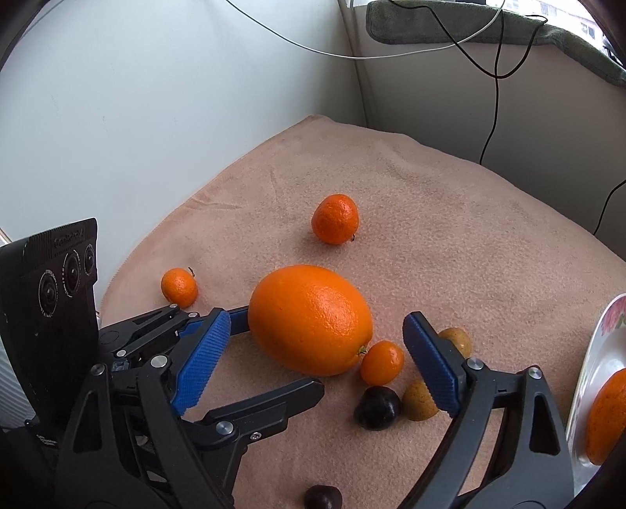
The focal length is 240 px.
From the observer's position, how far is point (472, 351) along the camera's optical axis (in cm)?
12.1

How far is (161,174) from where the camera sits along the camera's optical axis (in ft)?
0.836

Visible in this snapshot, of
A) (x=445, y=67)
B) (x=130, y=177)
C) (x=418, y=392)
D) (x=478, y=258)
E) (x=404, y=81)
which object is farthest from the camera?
(x=404, y=81)

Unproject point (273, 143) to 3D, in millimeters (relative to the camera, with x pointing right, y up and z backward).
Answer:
(-62, 156, -337)

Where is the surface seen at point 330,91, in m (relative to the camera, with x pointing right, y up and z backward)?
(0.029, 0.281, -0.370)

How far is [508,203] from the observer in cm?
17.4

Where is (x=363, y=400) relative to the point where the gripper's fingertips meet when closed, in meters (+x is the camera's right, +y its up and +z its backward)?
(0.026, -0.049, 0.017)

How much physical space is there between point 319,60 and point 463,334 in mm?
428

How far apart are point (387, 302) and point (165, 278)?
0.619ft

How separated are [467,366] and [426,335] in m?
0.024

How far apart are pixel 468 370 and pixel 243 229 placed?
0.758 ft

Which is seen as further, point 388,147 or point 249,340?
point 388,147

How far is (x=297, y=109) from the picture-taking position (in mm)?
349

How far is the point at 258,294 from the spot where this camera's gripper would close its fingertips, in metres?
0.035

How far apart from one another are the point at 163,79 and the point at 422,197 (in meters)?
0.318

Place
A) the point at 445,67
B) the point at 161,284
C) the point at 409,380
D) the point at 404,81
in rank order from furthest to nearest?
the point at 404,81 → the point at 445,67 → the point at 161,284 → the point at 409,380

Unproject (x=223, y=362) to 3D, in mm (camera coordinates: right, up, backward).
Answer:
(-69, -89, -161)

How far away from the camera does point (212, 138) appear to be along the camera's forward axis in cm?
28.2

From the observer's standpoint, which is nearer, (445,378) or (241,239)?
(445,378)

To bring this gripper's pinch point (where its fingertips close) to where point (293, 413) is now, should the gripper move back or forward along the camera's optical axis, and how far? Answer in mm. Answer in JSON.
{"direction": "back", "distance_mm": 38}

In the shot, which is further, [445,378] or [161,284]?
[161,284]

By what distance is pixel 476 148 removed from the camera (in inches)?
11.99

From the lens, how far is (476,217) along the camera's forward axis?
0.581 feet

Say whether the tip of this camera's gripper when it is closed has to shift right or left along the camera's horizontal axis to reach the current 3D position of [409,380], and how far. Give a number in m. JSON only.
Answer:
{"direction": "right", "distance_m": 0.058}

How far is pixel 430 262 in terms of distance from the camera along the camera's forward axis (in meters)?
0.167

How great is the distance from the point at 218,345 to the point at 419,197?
0.660 ft

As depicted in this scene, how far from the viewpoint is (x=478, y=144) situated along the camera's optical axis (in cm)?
29.5
